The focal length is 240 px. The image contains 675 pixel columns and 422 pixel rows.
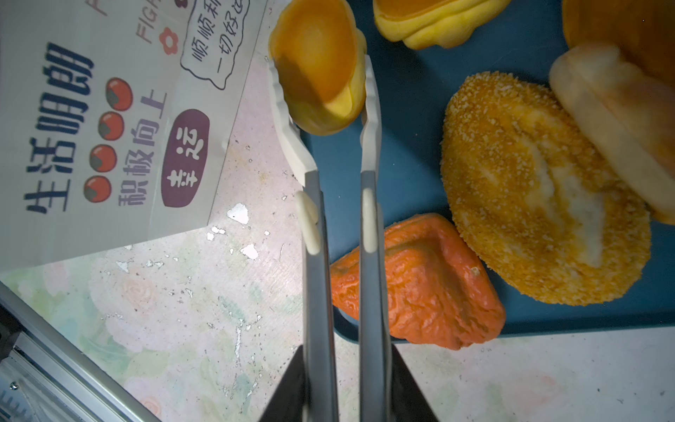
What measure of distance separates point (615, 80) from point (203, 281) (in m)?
0.317

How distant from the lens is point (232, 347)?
0.247 m

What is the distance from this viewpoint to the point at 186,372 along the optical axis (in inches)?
10.21

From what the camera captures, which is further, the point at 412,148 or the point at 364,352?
the point at 412,148

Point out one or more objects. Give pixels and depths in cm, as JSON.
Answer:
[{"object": "orange triangle", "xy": [420, 285], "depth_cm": 15.9}, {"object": "dark teal tray", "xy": [409, 109], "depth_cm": 18.7}, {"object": "sugar-crusted oval loaf", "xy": [540, 197], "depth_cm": 12.9}, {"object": "small golden bun", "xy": [317, 65], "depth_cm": 12.3}]

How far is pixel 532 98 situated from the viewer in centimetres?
14.0

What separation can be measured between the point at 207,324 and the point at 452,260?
0.802 feet

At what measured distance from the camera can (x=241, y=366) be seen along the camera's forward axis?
0.250 metres

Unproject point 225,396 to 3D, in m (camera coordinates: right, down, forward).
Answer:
(-0.129, 0.179, 0.259)

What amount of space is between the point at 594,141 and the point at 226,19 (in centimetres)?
23.1

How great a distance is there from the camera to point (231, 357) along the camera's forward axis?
0.819 ft

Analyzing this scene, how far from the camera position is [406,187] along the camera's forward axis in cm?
19.7

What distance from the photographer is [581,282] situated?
15.1cm

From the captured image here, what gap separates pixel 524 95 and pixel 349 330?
21.0 centimetres

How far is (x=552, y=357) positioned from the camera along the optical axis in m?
0.211

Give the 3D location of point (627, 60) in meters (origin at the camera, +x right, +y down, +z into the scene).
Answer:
(0.134, -0.072, 0.112)

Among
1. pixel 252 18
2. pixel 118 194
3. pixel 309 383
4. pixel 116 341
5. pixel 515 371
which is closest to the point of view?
pixel 309 383

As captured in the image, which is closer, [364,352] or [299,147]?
[364,352]
